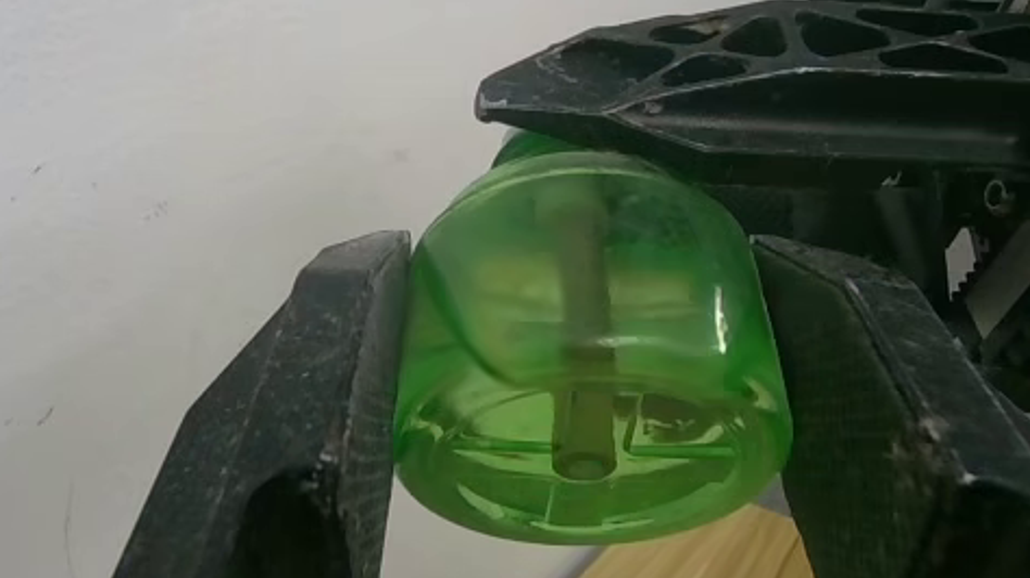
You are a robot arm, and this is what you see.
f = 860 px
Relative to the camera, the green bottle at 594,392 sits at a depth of 3.4 in.
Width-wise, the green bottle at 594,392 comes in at 1.6 in.
